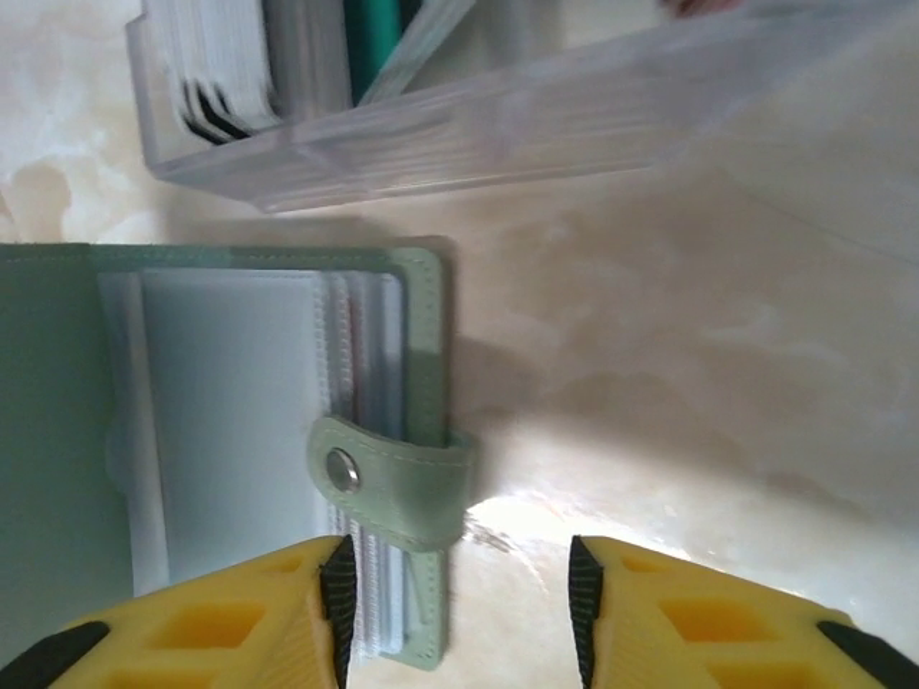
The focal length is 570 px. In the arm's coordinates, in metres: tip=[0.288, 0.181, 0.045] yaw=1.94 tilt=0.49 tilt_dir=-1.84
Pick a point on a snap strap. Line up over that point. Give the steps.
Snap strap: at (384, 488)
Where the gripper would land: (525, 483)
Gap right in the image ≈ -0.023 m
Gap up in the image ≈ 0.005 m
Image right, in the arm's axes = (cos(yaw), sin(yaw)) = (cos(1.94), sin(1.94)) = (-0.361, 0.933)
Image up, in the arm's axes = (-sin(yaw), cos(yaw)) = (-0.933, -0.361)
Move = gap right · image right + gap up · image up = -0.023 · (-0.361, 0.933) + 0.005 · (-0.933, -0.361) = (0.004, -0.023) m
Goal = tip + move = (0.288, 0.181) + (0.004, -0.023) = (0.292, 0.158) m
Distance to move = √(0.004² + (-0.023)²) = 0.023 m
Lined up before moving (within 0.02 m)? 0.023 ≥ 0.02, so no
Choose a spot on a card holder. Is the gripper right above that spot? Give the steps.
Card holder: at (244, 431)
Where the gripper would land: (525, 483)
Gap right in the image ≈ -0.064 m
Gap up in the image ≈ 0.010 m
Image right, in the arm's axes = (cos(yaw), sin(yaw)) = (cos(1.94), sin(1.94)) = (-0.361, 0.933)
Image up, in the arm's axes = (-sin(yaw), cos(yaw)) = (-0.933, -0.361)
Move = gap right · image right + gap up · image up = -0.064 · (-0.361, 0.933) + 0.010 · (-0.933, -0.361) = (0.014, -0.063) m
Goal = tip + move = (0.288, 0.181) + (0.014, -0.063) = (0.302, 0.118) m
Distance to move = √(0.014² + (-0.063)²) = 0.065 m
Lined up (within 0.02 m)? 0.065 ≥ 0.02, so no
